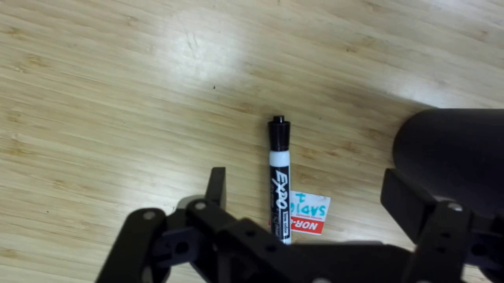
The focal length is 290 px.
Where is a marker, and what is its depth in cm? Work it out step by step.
Pixel: (280, 181)
Edge pixels: (270, 179), (289, 179)
Apparent span = 289 - 270 = 19 px
Actual span ≈ 1.6 cm
Depth = focal length × actual span / apparent span = 290 × 1.6 / 19 = 24.4 cm
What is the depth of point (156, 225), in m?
0.100
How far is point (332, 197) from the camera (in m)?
0.265
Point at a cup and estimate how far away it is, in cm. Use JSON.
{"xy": [452, 153], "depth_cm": 19.3}
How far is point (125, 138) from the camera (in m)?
0.240
